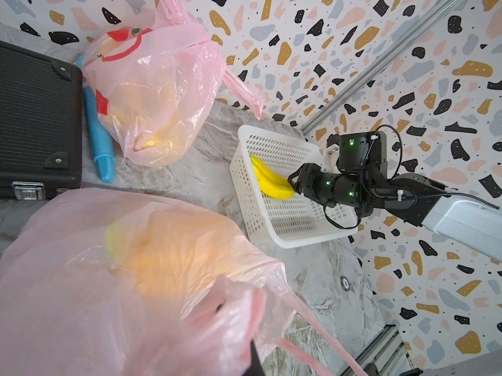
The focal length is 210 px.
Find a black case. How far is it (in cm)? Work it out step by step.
Pixel: (8, 94)
Edge pixels: (8, 43), (8, 198)
Size in pixels = 198 - 43 = 155 px
True size ≈ 20.5 cm
Depth = focal length * true size / size in pixels = 210 * 20.5 / 155 = 27.8 cm
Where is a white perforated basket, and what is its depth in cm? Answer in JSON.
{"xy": [290, 222], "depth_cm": 57.8}
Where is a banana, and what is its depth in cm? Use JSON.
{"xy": [274, 184], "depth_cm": 54.0}
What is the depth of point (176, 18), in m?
0.314
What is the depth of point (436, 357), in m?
0.609
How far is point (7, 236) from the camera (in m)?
0.257
